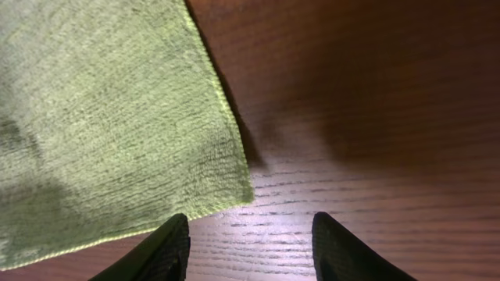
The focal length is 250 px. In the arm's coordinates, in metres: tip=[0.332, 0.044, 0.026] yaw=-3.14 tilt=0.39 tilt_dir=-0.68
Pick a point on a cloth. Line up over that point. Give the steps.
Cloth: pixel (122, 156)
Spot straight below the gripper: (270, 194)
Gap right in the image ≈ -0.095 m
Gap up in the image ≈ 0.012 m
Image right, in the arm's axes = (cos(yaw), sin(yaw)) = (cos(-3.14), sin(-3.14)) = (-1.000, -0.002)
Image up, in the arm's axes = (-sin(yaw), cos(yaw)) = (0.002, -1.000)
Move = gap right · image right + gap up · image up = -0.095 · (-1.000, -0.002) + 0.012 · (0.002, -1.000) = (0.095, -0.012) m
Target = tip + move = (0.332, 0.044) + (0.095, -0.012) = (0.427, 0.032) m
Distance to move = √(0.095² + (-0.012)²) = 0.096 m
Lined up to begin with (within 0.02 m)? 0.096 ≥ 0.02, so no
